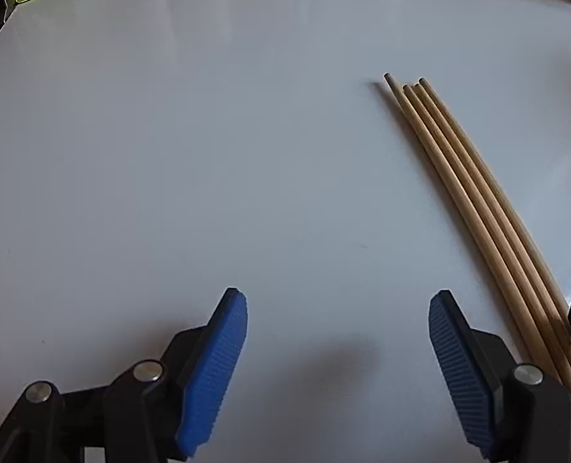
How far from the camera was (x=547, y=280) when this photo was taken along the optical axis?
0.456 feet

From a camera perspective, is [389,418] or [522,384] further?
[389,418]

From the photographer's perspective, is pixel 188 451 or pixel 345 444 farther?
pixel 345 444

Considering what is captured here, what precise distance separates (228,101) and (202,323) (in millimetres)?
124

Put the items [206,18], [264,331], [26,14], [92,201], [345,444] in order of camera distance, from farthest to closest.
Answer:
1. [26,14]
2. [206,18]
3. [92,201]
4. [264,331]
5. [345,444]

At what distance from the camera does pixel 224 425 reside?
123 millimetres

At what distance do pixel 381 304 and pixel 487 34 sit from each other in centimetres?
24.5

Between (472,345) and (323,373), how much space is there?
62mm

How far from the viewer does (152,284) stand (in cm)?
15.1

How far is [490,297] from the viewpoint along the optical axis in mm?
142

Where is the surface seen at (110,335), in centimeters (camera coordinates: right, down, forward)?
(-7.0, 4.2, 14.0)

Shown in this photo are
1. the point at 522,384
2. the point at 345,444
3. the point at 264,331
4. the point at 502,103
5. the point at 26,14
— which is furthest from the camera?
the point at 26,14

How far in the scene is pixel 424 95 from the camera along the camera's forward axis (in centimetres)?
19.9

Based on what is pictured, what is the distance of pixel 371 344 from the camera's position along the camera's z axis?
13.6 centimetres

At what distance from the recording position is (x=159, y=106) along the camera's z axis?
0.680ft

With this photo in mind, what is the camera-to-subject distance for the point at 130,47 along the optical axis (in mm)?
244

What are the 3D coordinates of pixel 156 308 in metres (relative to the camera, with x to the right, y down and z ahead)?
(-0.051, 0.031, 0.146)

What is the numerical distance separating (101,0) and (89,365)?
327mm

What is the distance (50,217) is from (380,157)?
0.17 metres

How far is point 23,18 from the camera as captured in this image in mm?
299

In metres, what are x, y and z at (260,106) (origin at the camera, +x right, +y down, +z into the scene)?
(-0.015, -0.067, 0.203)

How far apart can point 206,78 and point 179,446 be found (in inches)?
7.99

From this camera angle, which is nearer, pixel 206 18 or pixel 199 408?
pixel 199 408
